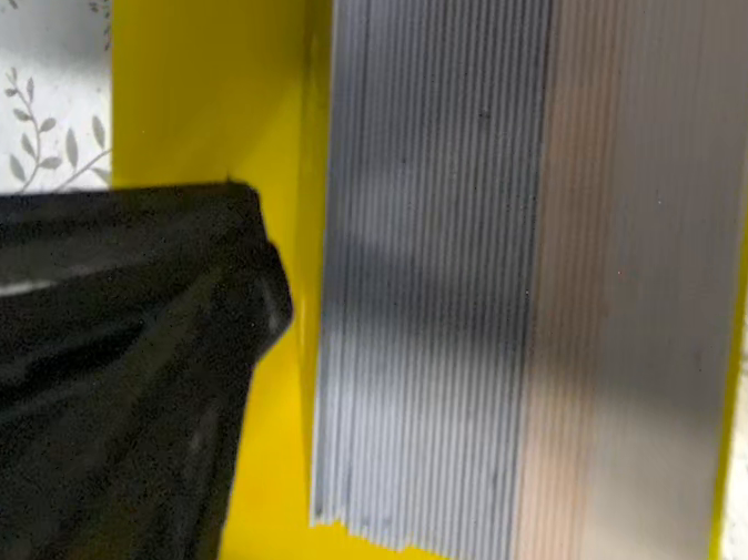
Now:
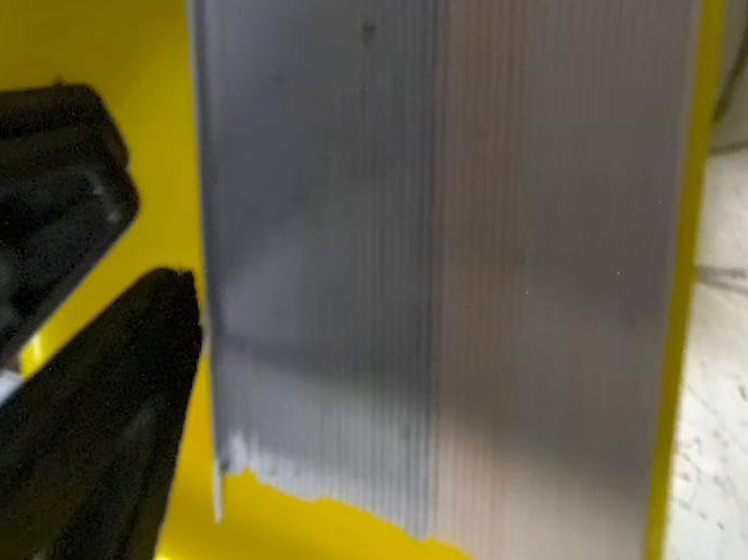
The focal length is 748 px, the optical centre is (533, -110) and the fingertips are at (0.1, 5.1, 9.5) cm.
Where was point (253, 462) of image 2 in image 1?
[346, 510]
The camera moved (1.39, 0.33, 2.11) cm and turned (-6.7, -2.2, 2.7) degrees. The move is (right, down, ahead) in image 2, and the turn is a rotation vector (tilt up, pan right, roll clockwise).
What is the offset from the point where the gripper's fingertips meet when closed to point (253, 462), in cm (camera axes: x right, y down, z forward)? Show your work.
Same point in image 1: (346, 510)
Lens distortion: small
Corrected for the turn = (346, 510) rotated by (6.7, 2.2, -2.7) degrees = (415, 377)
Disparity in x = 415 - 253 = 162 px
Pixels from centre = 415 - 533 = -118 px
Depth = (focal length · move right - pixels from centre · move ahead) / disparity = (748 · 1.39 - (-118) · 2.11) / 162 = (1039.72 - (-248.98)) / 162 = 1288.7 / 162 = 8.0 cm
Right of the camera ≈ -3.0 cm
Down from the camera ≈ 5.7 cm
Offset = (right, down, depth) - fingertips = (-3.0, 5.7, 8.0) - (0.1, 5.1, 9.5) = (-3.1, 0.6, -1.5) cm
Between the fingers? maybe
